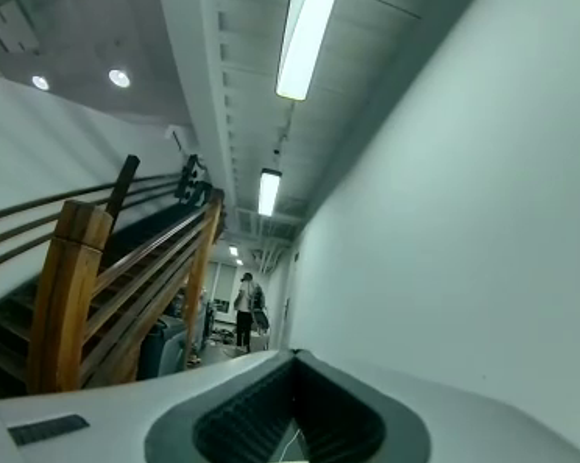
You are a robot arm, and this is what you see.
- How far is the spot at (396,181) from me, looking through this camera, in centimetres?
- 100.3 cm or so.
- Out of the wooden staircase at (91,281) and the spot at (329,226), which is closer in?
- The wooden staircase at (91,281), by the look of it.
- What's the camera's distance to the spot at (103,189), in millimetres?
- 2475 mm, roughly.
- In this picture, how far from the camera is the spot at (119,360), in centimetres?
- 128.5 cm or so.
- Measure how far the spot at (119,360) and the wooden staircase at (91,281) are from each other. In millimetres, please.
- It comes to 870 mm.
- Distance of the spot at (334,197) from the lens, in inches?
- Approximately 81.7 in.
